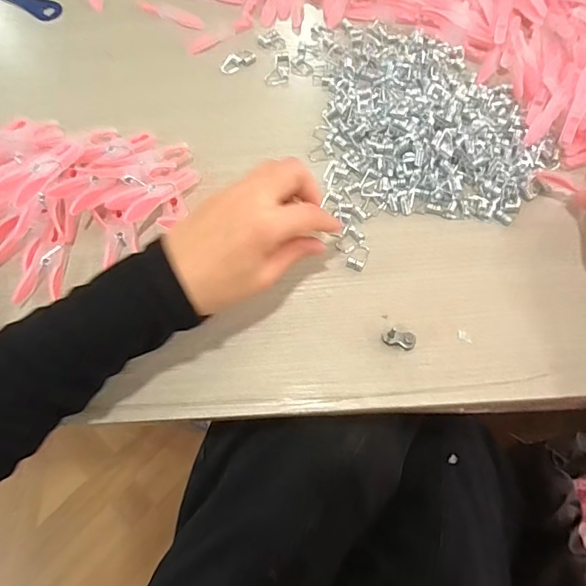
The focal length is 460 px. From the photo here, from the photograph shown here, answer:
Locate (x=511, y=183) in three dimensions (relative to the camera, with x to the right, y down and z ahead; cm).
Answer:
(18.1, -9.1, 37.7)

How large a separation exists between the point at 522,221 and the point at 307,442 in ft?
0.853

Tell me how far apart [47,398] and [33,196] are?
179 mm

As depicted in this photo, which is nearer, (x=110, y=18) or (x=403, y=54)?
(x=403, y=54)

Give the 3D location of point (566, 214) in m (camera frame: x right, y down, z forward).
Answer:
(0.226, -0.065, 0.376)

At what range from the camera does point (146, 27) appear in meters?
0.482

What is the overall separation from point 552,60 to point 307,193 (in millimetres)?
290

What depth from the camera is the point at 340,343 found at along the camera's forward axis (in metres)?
0.344

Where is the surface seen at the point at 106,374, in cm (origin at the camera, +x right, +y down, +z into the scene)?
(-11.6, 5.1, 29.3)

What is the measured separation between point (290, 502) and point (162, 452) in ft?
2.309

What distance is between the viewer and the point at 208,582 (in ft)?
1.280

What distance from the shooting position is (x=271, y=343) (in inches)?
13.60

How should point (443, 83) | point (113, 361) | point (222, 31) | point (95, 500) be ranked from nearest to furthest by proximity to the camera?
point (113, 361) < point (443, 83) < point (222, 31) < point (95, 500)

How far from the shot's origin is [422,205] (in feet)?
1.253

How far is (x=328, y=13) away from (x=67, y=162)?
1.005ft

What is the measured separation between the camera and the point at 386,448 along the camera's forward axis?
42.8 cm

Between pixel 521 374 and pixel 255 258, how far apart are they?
0.206 metres

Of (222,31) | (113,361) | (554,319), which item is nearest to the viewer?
(113,361)

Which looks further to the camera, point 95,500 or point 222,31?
point 95,500

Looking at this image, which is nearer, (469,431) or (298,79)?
(298,79)

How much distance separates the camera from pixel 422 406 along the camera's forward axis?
326 millimetres

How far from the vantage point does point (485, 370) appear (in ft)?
1.084

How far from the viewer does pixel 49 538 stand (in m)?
0.954
